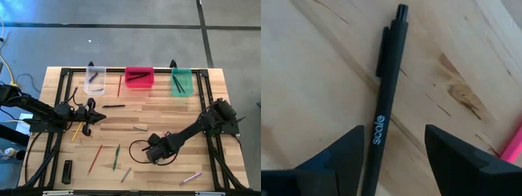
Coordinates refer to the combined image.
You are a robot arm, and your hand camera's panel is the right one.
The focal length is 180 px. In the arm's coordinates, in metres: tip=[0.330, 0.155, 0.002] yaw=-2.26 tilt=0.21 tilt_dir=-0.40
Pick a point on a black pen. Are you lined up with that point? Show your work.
Black pen: at (385, 95)
Spot straight below the gripper: (397, 126)
Error right in the picture ≈ -0.007 m
Error up in the picture ≈ 0.021 m
Picture right, in the arm's axes = (cos(yaw), sin(yaw)) = (cos(-2.26), sin(-2.26)) = (-0.636, -0.772)
Picture up, in the arm's axes = (-sin(yaw), cos(yaw)) = (0.772, -0.636)
Move = error right × picture right + error up × picture up = -0.007 × (-0.636, -0.772) + 0.021 × (0.772, -0.636) = (0.021, -0.008) m
Target = tip + move = (0.330, 0.155) + (0.021, -0.008) = (0.351, 0.147) m
Distance to move = √(0.021² + (-0.008)²) = 0.022 m
Lined up (within 0.02 m)? 0.022 ≥ 0.02, so no
